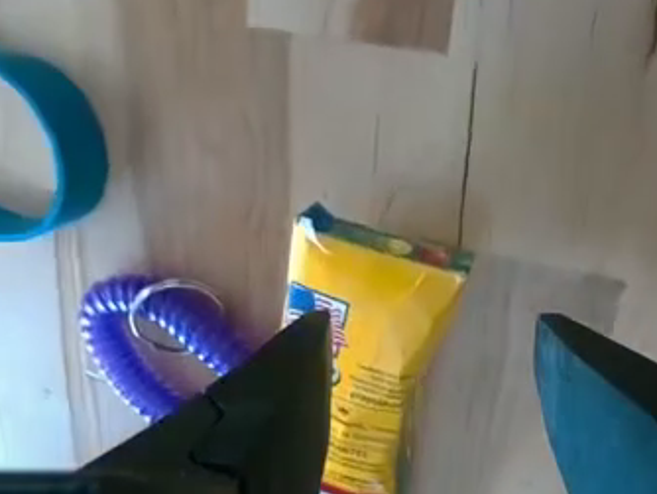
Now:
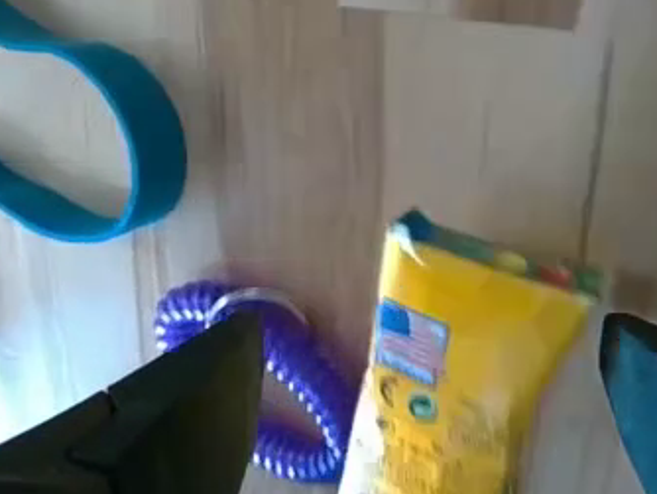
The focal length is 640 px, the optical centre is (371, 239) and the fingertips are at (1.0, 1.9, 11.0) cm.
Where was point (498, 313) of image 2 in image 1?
[389, 291]
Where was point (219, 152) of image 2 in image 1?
[139, 155]
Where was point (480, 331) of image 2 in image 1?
[375, 307]
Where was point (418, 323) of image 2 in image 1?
[322, 301]
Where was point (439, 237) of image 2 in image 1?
[339, 228]
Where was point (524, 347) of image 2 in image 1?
[411, 318]
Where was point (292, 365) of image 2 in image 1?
[211, 347]
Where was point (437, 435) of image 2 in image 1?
[341, 398]
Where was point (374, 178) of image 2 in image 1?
[282, 176]
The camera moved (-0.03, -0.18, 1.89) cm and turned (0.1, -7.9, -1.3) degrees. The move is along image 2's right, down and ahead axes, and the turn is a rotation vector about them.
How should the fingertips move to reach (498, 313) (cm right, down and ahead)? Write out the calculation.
In image 1: (389, 291)
Lens distortion: small
Corrected for the turn = (389, 291) rotated by (-0.1, 7.9, 1.3) degrees = (477, 294)
Shift in x = 477 − 498 = -21 px
Pixels from centre = 477 − 371 = 106 px
Depth = (focal length × move right − pixels from centre × move ahead) ÷ shift = (640 × (-0.03) − 106 × 1.89) ÷ (-21) = (-19.2 − 200.34) ÷ (-21) = -219.54 ÷ (-21) = 10.5 cm
Right of the camera = (x − centre x) × depth ÷ focal length = (498 − 371) × 10.5 ÷ 640 = 2.1 cm
Down from the camera = (y − centre y) × depth ÷ focal length = (313 − 239) × 10.5 ÷ 640 = 1.2 cm
From the fingertips = (right, down, depth) − fingertips = (2.1, 1.2, 10.5) − (1.0, 1.9, 11.0) = (1.1, -0.7, -0.5) cm
Would the fingertips close on that exact spot? yes
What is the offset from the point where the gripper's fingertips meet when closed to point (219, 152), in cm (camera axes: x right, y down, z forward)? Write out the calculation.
In image 1: (139, 155)
Lens distortion: small, but there's too little parallax to triangulate reliably
Depth by eye ≈ 14.2 cm
Right of the camera = (x − centre x) × depth ÷ focal length = (219 − 371) × 14.2 ÷ 640 = -3.4 cm
Down from the camera = (y − centre y) × depth ÷ focal length = (152 − 239) × 14.2 ÷ 640 = -1.9 cm
From the fingertips = (right, down, depth) − fingertips = (-3.4, -1.9, 14.2) − (1.0, 1.9, 11.0) = (-4.4, -3.8, 3.2) cm
Would the fingertips close on that exact spot? no
